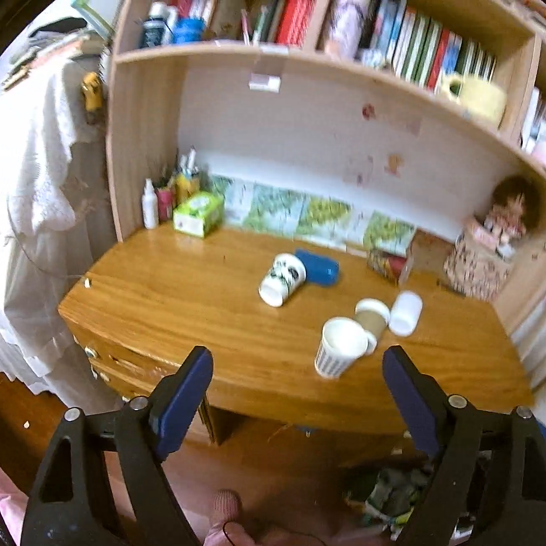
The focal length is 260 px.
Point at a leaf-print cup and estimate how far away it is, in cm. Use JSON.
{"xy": [286, 275], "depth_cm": 48.8}
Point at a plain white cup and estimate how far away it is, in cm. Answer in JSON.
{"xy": [344, 342], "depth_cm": 37.2}
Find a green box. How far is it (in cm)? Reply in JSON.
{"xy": [202, 211], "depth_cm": 59.7}
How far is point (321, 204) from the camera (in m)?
0.739
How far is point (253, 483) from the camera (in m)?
0.760
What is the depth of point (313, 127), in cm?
59.7
